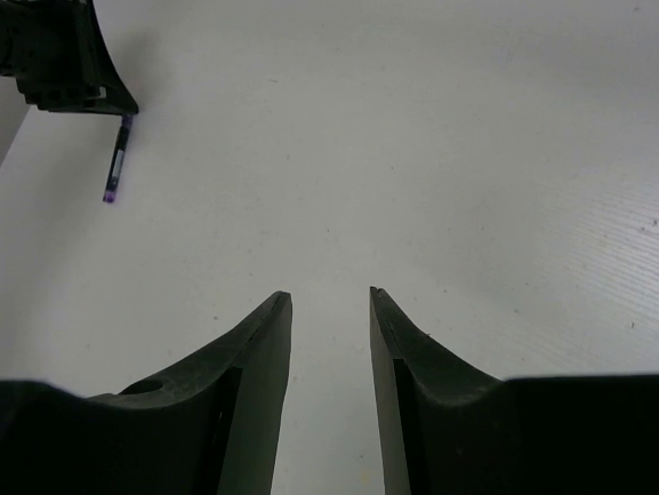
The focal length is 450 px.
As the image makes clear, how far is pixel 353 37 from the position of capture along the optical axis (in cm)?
37.4

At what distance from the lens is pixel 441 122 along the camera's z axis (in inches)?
12.55

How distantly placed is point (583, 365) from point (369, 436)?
0.14m

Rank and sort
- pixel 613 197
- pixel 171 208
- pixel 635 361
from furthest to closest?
1. pixel 171 208
2. pixel 613 197
3. pixel 635 361

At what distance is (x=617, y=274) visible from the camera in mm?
246

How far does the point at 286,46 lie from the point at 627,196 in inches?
12.03

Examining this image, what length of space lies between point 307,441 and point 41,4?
410 millimetres

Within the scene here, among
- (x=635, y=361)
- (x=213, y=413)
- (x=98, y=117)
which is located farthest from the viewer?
(x=98, y=117)

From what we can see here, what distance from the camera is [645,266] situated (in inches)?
9.46

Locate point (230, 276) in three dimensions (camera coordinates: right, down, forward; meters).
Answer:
(-0.083, 0.024, 0.382)

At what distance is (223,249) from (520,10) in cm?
29.4

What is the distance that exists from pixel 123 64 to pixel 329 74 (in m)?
0.29

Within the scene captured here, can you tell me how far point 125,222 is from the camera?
1.526 ft

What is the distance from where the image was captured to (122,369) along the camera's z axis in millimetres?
421

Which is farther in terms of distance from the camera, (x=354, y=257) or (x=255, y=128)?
(x=255, y=128)

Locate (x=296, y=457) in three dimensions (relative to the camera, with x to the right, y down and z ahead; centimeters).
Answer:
(-2.3, 14.7, 31.8)

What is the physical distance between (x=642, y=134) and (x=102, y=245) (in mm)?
478

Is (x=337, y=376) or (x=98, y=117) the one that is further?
(x=98, y=117)

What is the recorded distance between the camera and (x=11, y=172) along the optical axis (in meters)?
0.60

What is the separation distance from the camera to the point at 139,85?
1.659 ft

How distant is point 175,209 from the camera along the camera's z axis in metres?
0.43

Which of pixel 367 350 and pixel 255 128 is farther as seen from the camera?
pixel 255 128

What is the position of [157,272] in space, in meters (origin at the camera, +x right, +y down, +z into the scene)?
(-0.160, 0.023, 0.426)
